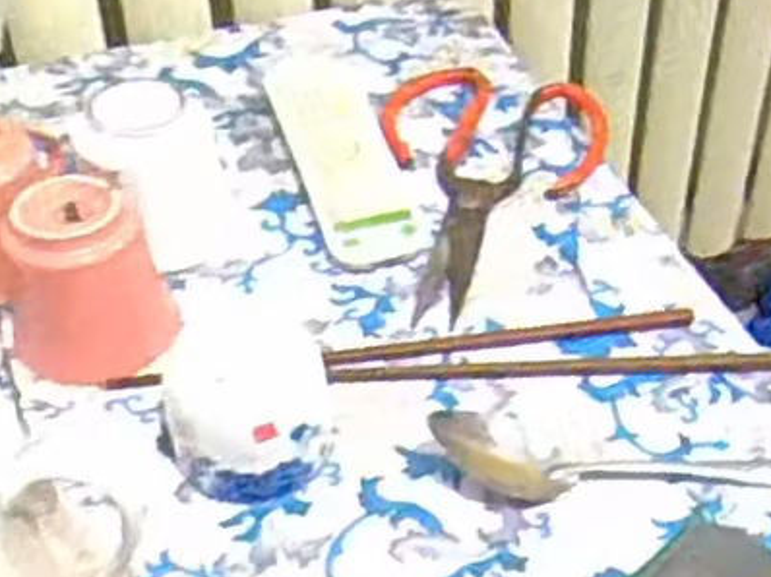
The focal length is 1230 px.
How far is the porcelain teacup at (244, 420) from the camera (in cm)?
46.6
